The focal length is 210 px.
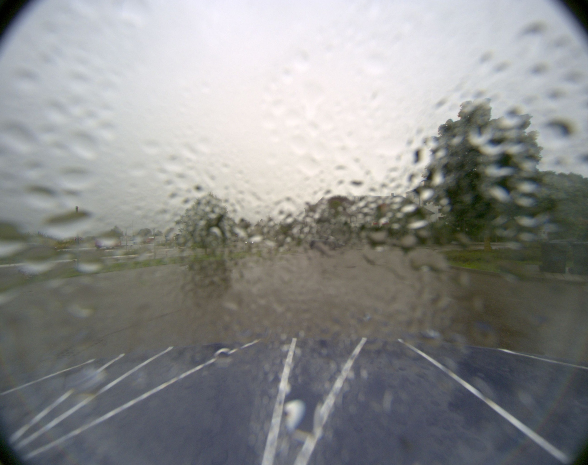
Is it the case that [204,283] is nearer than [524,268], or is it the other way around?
[204,283]

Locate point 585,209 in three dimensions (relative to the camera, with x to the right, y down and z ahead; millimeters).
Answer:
(43970, -3865, 31271)

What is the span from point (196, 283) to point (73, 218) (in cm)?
659

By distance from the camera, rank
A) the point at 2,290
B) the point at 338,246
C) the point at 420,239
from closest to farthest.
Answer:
1. the point at 2,290
2. the point at 338,246
3. the point at 420,239

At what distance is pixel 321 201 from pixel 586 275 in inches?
2122

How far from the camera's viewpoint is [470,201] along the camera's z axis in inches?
363

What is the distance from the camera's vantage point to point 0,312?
15.5 ft

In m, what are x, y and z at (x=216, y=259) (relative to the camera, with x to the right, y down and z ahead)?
(-5.30, 1.66, 13.94)

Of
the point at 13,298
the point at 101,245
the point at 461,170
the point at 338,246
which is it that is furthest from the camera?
the point at 101,245

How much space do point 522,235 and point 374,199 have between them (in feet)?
110

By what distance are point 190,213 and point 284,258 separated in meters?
9.04

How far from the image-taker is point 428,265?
933cm

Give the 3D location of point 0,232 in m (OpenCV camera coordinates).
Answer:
(-52.73, -0.46, 36.90)

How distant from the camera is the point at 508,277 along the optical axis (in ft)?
21.0

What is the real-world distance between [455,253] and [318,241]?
14261 mm

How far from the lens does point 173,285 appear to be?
7.02m

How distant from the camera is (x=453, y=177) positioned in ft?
37.2

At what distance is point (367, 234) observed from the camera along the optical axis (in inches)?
1286

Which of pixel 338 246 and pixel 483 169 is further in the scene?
pixel 338 246

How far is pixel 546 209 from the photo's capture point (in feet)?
54.2

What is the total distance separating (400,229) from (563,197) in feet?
53.3

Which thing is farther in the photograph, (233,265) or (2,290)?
(233,265)

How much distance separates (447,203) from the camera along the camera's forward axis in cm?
953
